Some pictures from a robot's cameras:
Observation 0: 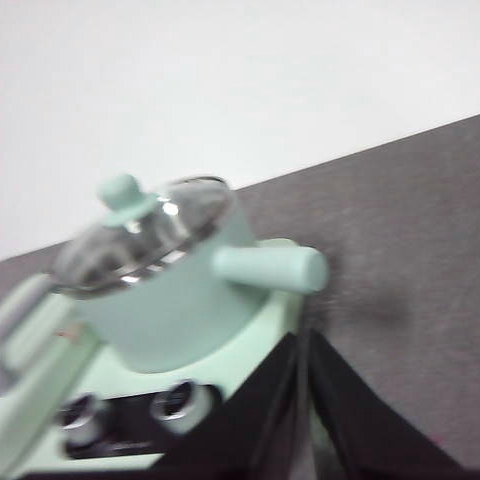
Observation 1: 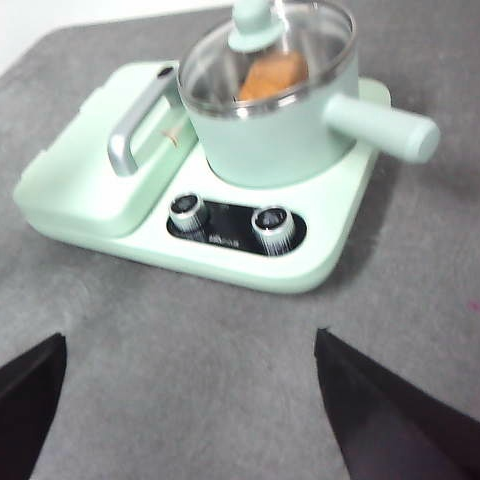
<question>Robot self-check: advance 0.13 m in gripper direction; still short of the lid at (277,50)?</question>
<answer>yes</answer>
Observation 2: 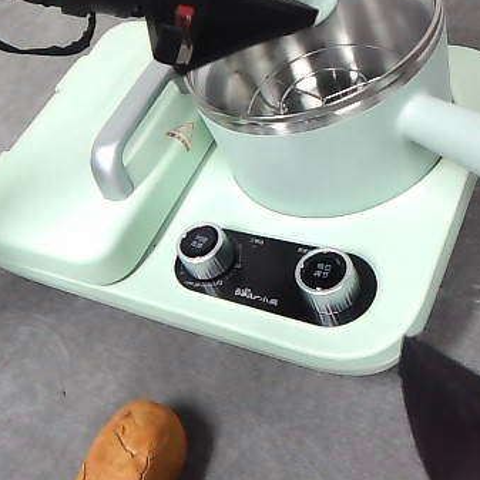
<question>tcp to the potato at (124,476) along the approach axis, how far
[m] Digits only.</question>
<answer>0.176</answer>
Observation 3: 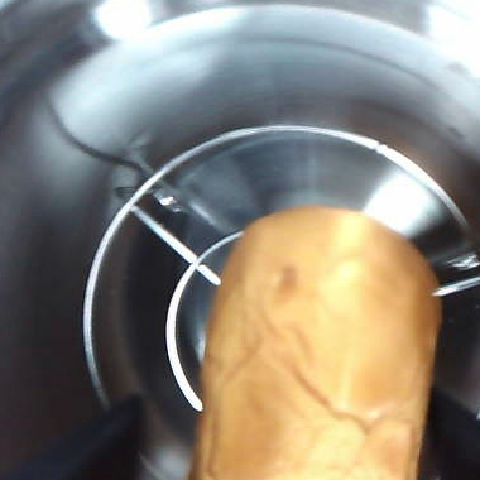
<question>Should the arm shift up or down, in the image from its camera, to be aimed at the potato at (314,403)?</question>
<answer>up</answer>
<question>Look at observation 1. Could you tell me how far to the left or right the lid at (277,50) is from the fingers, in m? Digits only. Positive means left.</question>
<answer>-0.075</answer>
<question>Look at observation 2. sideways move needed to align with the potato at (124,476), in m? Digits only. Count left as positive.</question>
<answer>0.032</answer>
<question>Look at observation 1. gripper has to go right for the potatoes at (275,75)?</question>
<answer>yes</answer>
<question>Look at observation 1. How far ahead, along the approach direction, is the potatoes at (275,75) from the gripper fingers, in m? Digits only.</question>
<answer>0.295</answer>
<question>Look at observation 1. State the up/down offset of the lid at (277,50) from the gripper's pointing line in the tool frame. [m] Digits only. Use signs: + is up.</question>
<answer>0.082</answer>
